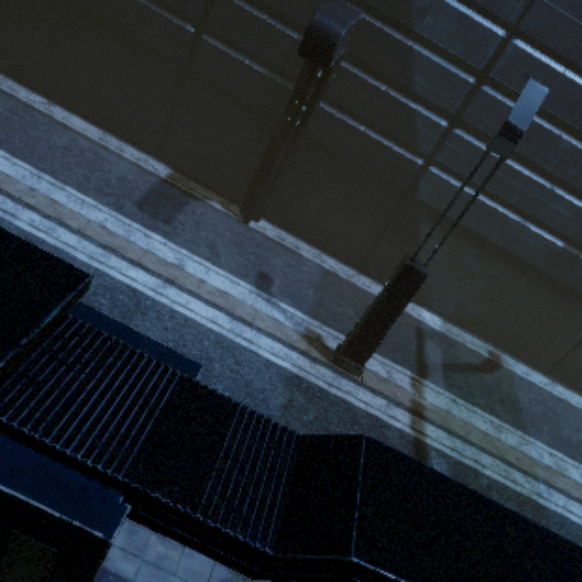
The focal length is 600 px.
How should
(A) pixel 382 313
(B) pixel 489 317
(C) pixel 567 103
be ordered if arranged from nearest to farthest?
(A) pixel 382 313 → (C) pixel 567 103 → (B) pixel 489 317

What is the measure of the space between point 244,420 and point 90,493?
123 cm

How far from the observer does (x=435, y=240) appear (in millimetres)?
15972

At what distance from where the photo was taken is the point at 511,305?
1635cm

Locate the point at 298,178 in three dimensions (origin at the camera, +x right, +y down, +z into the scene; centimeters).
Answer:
(12, -259, 1587)

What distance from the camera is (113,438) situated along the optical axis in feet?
10.7

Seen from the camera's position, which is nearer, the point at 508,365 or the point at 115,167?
the point at 115,167

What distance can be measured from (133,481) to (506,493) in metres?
10.0

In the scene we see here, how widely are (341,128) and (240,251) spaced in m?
3.70

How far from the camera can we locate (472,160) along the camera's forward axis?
1490 cm

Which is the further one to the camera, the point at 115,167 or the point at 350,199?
the point at 350,199

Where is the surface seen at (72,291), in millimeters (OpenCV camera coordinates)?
(-1332, 25, 3610)

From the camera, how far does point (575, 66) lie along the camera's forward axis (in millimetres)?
14307

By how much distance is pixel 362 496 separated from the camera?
3471mm

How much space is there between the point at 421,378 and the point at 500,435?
6.79 ft

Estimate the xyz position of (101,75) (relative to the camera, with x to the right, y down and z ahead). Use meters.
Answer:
(-4.65, -5.00, 15.60)

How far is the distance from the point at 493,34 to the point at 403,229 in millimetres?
4350

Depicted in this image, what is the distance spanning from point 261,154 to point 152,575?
11.5 metres

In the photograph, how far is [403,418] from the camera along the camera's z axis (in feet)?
38.4

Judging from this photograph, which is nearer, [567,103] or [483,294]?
[567,103]

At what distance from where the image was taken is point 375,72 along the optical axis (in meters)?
14.6

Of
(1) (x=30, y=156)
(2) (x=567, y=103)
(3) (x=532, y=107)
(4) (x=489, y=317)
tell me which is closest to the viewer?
(3) (x=532, y=107)

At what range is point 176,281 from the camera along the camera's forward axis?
11.8m
